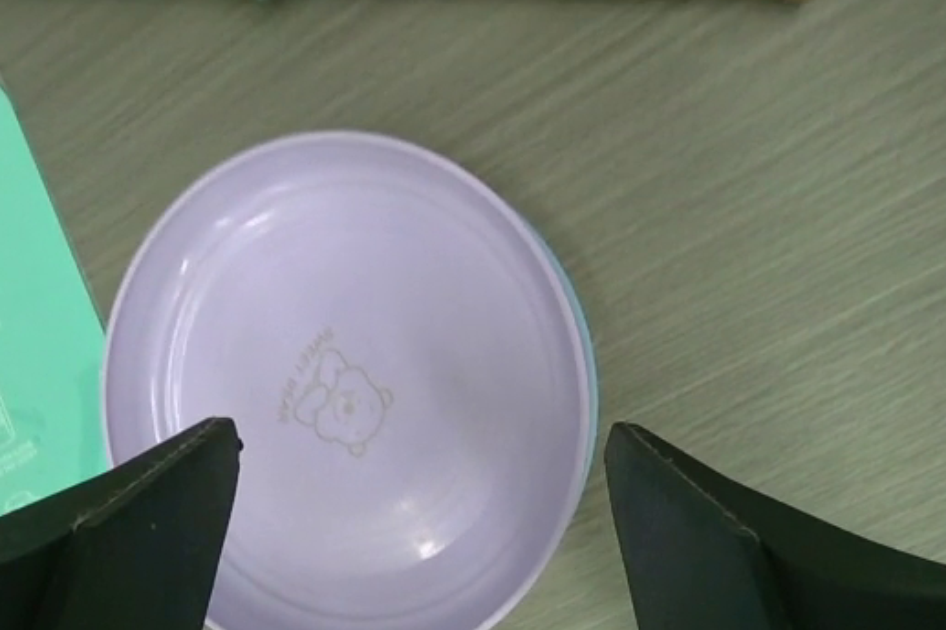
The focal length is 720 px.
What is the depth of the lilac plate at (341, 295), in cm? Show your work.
Physical size: about 19.4 cm
Opposite edges: (218, 167), (491, 624)
Apparent size = sqrt((491 - 218)^2 + (624 - 167)^2) = 532 px
Depth = focal length * physical size / apparent size = 720 * 19.4 / 532 = 26.3 cm
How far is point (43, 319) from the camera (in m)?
0.370
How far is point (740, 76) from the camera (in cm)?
28.4
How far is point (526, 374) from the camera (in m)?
0.273
